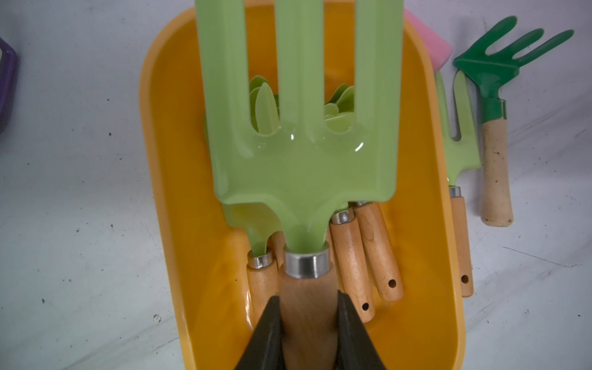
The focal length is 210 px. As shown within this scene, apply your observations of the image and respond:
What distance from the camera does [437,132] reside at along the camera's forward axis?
0.382 ft

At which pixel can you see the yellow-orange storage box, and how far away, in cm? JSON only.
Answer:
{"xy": [160, 160], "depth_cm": 10.5}

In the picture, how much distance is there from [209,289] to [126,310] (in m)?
0.090

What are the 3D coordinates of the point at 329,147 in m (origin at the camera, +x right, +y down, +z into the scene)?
(0.009, -0.012, 0.070)

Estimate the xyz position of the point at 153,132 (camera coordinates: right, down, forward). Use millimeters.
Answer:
(-73, -24, 102)

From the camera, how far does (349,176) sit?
7.1 centimetres

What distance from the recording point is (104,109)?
0.157 meters

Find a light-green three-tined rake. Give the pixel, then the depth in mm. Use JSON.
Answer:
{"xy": [301, 153], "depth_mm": 70}

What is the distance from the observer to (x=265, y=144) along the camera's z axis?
0.228 ft

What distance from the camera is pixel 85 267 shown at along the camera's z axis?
0.160 metres

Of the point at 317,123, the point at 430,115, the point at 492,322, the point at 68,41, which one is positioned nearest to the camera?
the point at 317,123

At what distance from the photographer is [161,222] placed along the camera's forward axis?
0.108m

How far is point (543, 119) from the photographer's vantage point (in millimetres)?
202

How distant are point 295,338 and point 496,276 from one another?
0.240 meters

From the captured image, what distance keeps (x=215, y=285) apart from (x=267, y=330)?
88mm

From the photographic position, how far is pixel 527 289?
8.31 inches

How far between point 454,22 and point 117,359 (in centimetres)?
39.3

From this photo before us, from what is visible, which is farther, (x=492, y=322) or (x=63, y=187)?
(x=492, y=322)

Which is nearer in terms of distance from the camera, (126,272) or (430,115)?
(430,115)
